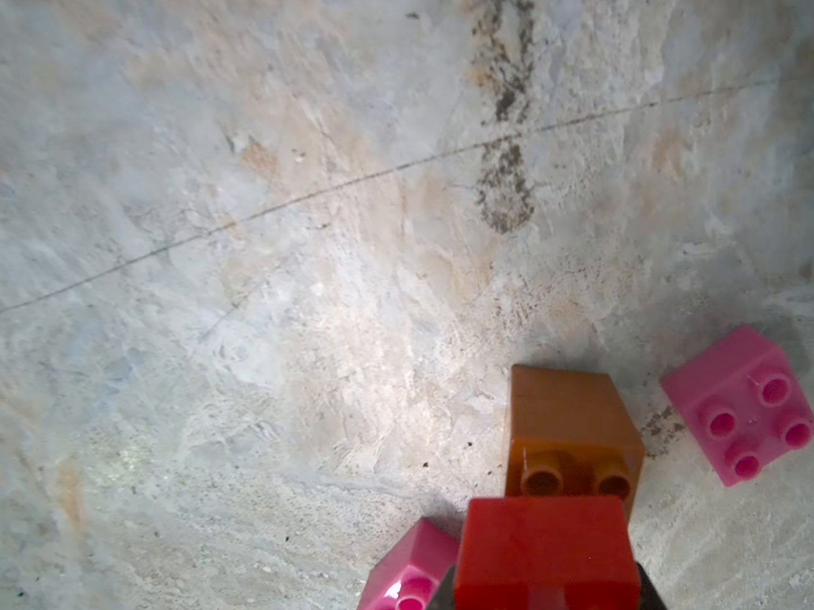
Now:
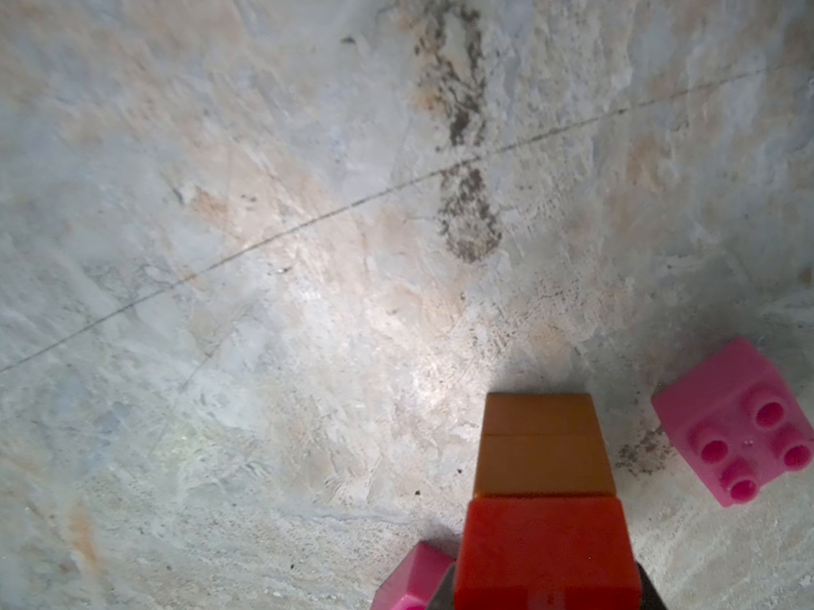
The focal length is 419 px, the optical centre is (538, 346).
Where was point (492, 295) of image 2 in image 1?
[519, 266]
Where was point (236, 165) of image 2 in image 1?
[291, 119]
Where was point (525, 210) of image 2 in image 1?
[558, 187]
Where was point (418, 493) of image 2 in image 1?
[426, 465]
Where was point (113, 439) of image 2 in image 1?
[122, 387]
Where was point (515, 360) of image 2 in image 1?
[534, 333]
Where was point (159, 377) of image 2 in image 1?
[181, 325]
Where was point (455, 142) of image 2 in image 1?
[500, 118]
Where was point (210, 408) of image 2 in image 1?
[228, 361]
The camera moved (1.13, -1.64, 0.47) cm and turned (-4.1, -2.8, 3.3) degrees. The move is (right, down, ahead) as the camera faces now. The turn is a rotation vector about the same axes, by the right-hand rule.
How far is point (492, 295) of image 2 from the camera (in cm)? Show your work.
In image 1: (519, 266)
Lens distortion: small
Corrected for the turn = (519, 266) rotated by (4.1, 2.8, -3.3) degrees = (534, 235)
Shift in y = 235 - 295 = -60 px
Pixels from centre = 235 - 346 = -111 px
Depth = (focal length * move down - pixels from centre * move ahead) / shift = (419 * (-1.64) - (-111) * 0.47) / (-60) = (-687.16 - (-52.17)) / (-60) = -634.99 / (-60) = 10.6 cm
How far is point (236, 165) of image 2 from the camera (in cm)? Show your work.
In image 1: (291, 119)
Lens distortion: small, but non-square pixels can throw off triangulation
Depth ≈ 9.6 cm
